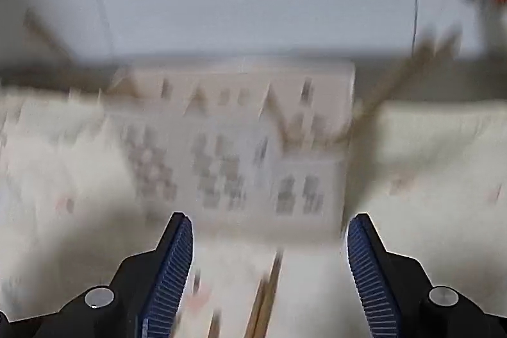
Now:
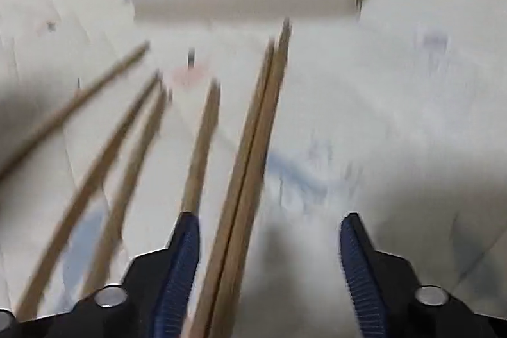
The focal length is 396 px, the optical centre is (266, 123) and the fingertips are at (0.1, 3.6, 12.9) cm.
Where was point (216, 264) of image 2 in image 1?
out of view
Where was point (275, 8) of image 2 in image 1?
[269, 237]
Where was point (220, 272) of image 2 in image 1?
out of view
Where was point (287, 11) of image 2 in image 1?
[280, 240]
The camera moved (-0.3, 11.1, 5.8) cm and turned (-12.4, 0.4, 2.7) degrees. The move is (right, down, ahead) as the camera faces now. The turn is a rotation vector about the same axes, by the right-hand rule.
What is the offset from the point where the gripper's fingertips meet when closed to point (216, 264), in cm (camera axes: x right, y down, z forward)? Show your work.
In image 1: out of view, so can't triangulate
Depth by eye ≈ 16.7 cm
Right of the camera ≈ -2.2 cm
Down from the camera ≈ 6.3 cm
Offset = (right, down, depth) - fingertips = (-2.2, 6.3, 16.7) - (0.1, 3.6, 12.9) = (-2.3, 2.7, 3.8) cm
Between the fingers? no
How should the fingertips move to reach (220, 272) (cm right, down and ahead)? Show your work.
In image 1: out of view, so can't triangulate
Depth by eye ≈ 16.5 cm
Right of the camera ≈ -2.1 cm
Down from the camera ≈ 6.6 cm
Offset = (right, down, depth) - fingertips = (-2.1, 6.6, 16.5) - (0.1, 3.6, 12.9) = (-2.2, 3.0, 3.6) cm
Between the fingers? no
